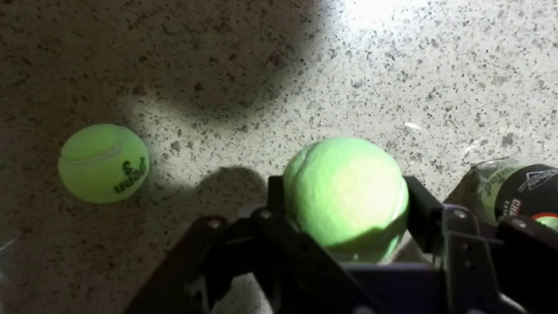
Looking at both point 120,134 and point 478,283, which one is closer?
point 478,283

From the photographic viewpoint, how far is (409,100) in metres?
0.32

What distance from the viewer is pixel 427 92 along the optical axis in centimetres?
31.5

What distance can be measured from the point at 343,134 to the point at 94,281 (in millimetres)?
303

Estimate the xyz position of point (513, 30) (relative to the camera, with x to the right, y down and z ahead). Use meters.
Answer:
(0.221, -0.121, 0.305)

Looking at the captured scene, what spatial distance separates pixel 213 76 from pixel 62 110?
14.0 cm

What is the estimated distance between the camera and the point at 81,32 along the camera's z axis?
276 mm

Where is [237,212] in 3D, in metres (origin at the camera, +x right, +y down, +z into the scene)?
(-0.045, 0.057, 0.332)

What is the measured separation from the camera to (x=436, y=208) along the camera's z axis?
129mm

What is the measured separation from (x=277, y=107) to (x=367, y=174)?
0.18 meters

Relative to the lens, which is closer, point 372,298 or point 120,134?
point 372,298

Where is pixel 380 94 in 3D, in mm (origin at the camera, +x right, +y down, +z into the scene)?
(97, -62, 312)

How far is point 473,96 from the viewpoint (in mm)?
319

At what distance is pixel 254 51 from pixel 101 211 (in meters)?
0.22

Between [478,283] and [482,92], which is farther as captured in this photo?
[482,92]

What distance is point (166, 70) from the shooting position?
0.29 m

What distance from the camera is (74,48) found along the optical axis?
0.915ft

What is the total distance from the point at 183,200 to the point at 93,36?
0.17 meters

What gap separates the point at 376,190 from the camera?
0.466 ft

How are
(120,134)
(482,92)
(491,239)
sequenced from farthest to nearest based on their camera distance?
1. (482,92)
2. (120,134)
3. (491,239)

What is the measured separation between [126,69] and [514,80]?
1.220 feet

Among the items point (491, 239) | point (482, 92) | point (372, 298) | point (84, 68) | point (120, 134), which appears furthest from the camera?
point (482, 92)

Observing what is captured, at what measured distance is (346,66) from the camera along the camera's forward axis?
303 millimetres
